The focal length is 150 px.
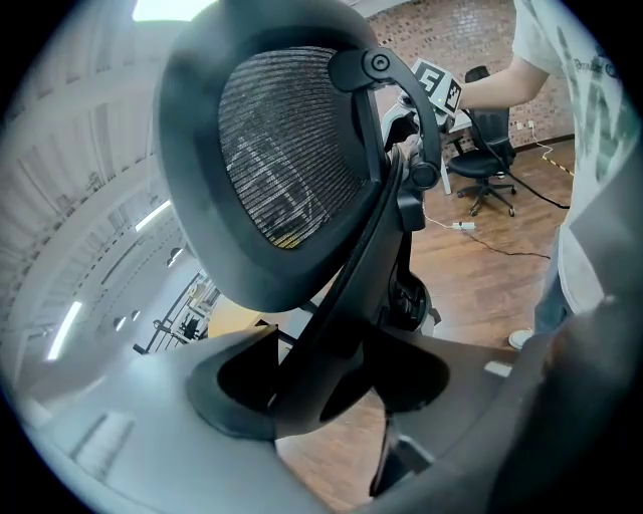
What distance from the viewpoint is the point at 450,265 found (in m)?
1.010

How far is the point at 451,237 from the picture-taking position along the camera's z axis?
1.145 m

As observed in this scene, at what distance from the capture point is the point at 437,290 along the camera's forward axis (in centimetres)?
96.3

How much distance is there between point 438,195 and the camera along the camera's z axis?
1581 mm

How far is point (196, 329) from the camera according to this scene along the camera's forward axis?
2659 millimetres

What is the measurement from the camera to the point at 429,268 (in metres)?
1.122

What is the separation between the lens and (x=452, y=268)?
3.231 ft

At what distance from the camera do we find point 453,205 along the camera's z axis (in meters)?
1.331

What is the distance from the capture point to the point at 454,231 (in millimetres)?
1154
